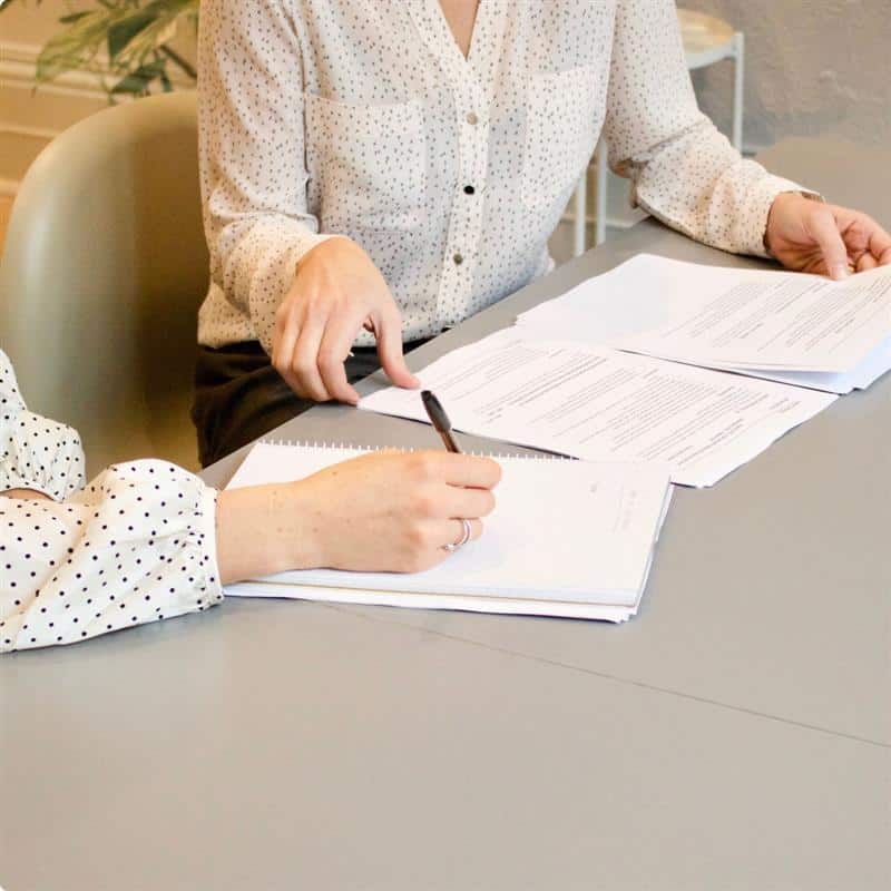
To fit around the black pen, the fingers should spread 0.01 m.
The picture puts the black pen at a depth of 1.23 m.
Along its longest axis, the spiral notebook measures 0.24 m.
